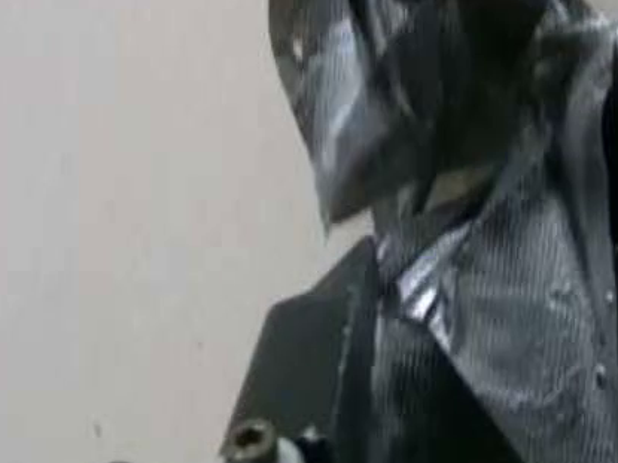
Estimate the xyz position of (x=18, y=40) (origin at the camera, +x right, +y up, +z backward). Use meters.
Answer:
(-0.102, 0.052, -0.282)

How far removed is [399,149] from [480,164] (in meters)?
0.014

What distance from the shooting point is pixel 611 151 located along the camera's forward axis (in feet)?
0.354

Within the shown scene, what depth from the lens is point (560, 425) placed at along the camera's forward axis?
0.371ft

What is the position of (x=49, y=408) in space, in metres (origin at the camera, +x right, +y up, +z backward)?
(-0.093, -0.049, -0.288)

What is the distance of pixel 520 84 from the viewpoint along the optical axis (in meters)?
0.116

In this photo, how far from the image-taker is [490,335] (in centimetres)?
11.9

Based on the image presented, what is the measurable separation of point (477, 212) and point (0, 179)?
229 mm

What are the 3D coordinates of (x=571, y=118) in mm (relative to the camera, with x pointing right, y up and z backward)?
(42, 14, -111)

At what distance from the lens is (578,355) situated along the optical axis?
0.367ft

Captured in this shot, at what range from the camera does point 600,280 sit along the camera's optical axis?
0.360 ft

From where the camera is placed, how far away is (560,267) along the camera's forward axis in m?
0.114

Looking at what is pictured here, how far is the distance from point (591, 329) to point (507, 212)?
0.066ft

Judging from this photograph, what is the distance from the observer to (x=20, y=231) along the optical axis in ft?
0.958

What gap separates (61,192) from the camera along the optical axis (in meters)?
0.271

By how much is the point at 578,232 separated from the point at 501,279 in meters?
0.014

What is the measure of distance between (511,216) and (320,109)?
0.037 m
